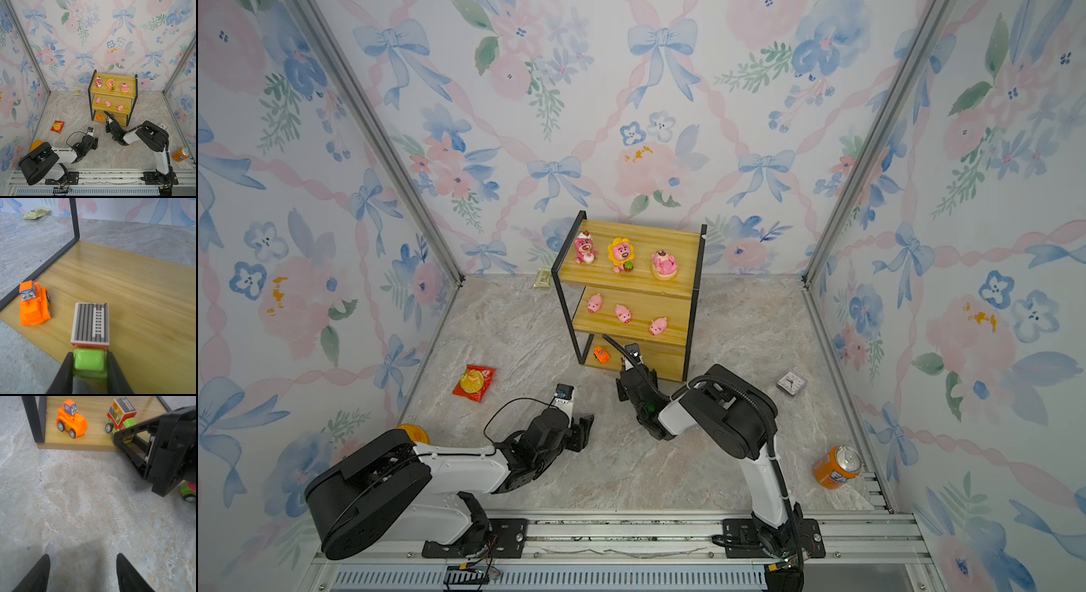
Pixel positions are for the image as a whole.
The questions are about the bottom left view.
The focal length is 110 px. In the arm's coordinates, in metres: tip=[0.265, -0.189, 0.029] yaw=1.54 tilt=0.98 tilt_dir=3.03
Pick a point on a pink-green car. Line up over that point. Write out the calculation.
Pink-green car: at (193, 494)
Where the gripper would land: (79, 560)
Error right in the image ≈ 0.156 m
Error up in the image ≈ 0.074 m
Image right, in the arm's axes = (cos(yaw), sin(yaw)) = (cos(1.54), sin(1.54)) = (0.031, 1.000)
Image up, in the arm's axes = (-sin(yaw), cos(yaw)) = (-1.000, 0.031)
Move = error right * image right + error up * image up = 0.156 * (0.031, 1.000) + 0.074 * (-1.000, 0.031) = (-0.069, 0.158) m
Goal = tip + move = (0.265, -0.189) + (-0.069, 0.158) = (0.196, -0.031) m
Distance to move = sqrt((-0.069)^2 + 0.158^2) = 0.172 m
Lined up before the move (within 0.02 m)? 0.172 >= 0.02, so no
